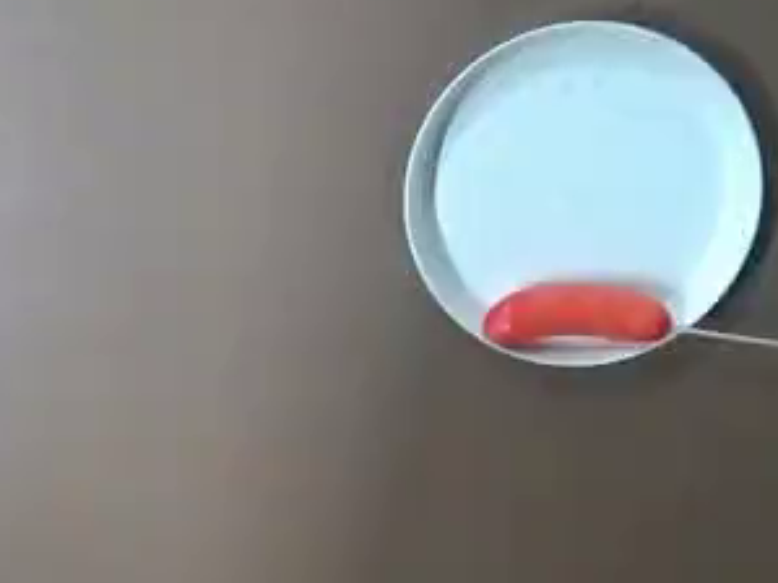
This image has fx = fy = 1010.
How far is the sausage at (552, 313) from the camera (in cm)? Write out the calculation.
True size ≈ 9.5 cm
Edge pixels: (487, 316), (666, 309)
Apparent size = √((666 - 487)² + (316 - 309)²) = 179 px
Depth = focal length × true size / apparent size = 1010 × 9.5 / 179 = 53.6 cm
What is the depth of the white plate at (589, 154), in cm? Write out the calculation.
True size ≈ 18.3 cm
Edge pixels: (405, 190), (761, 163)
Apparent size = √((761 - 405)² + (190 - 163)²) = 357 px
Depth = focal length × true size / apparent size = 1010 × 18.3 / 357 = 51.8 cm
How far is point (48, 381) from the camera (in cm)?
62.4
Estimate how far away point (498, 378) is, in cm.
58.2
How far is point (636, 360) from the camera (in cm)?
56.8
